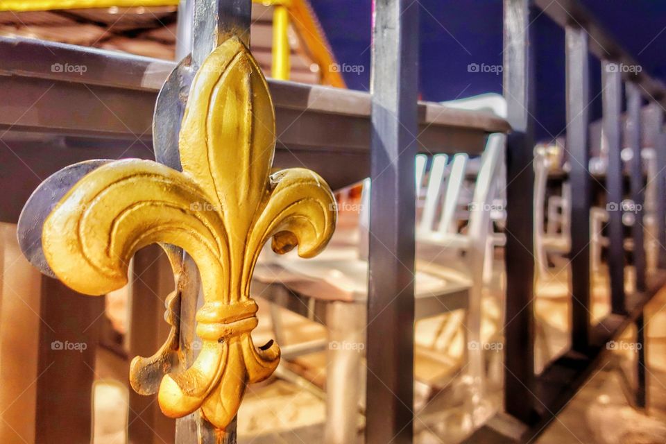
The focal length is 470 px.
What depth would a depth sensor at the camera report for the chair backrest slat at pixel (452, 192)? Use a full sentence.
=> Along the camera's viewing axis, the chair backrest slat at pixel (452, 192) is 1374 mm out.
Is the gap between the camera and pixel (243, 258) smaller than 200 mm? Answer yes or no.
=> no
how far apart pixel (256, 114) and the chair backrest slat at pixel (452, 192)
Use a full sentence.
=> A string stretched from pixel (256, 114) to the chair backrest slat at pixel (452, 192) would measure 1066 mm.
